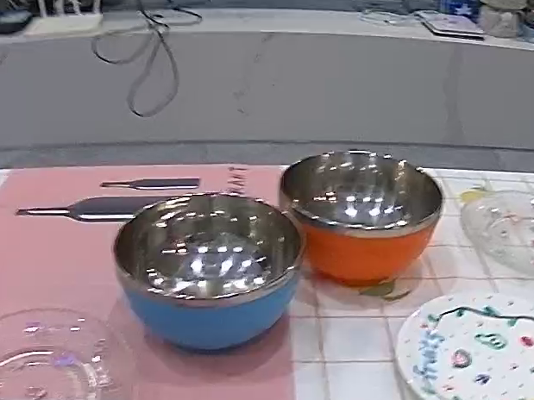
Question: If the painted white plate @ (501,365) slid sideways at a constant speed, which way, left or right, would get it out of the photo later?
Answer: left

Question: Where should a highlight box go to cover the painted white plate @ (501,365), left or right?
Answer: right

